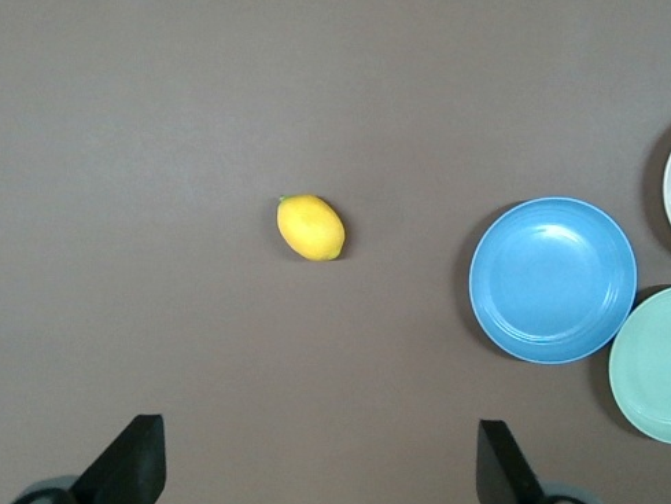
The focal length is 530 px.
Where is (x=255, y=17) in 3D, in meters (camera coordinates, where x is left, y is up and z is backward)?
(0.094, 0.278, -0.628)

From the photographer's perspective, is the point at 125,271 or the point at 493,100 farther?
the point at 125,271

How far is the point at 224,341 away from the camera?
66.7 cm

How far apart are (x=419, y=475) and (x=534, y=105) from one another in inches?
18.87

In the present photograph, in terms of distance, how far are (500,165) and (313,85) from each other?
0.243m

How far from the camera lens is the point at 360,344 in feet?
2.163

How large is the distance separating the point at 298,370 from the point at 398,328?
0.135 meters

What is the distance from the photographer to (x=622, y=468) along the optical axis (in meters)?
0.656

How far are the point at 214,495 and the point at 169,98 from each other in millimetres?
499

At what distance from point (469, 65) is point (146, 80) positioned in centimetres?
38.7

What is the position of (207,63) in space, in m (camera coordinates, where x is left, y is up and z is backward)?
(0.152, 0.224, -0.636)

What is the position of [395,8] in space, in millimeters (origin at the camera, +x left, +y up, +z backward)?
(-71, 287, -619)

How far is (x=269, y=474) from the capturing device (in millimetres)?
681

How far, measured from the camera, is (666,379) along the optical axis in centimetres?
63.4

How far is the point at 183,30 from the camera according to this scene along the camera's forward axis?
2.078 ft

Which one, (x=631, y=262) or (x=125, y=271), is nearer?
(x=631, y=262)

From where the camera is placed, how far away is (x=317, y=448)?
26.55 inches

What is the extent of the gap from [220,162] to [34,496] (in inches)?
22.30

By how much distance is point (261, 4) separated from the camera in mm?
626

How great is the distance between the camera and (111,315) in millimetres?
671
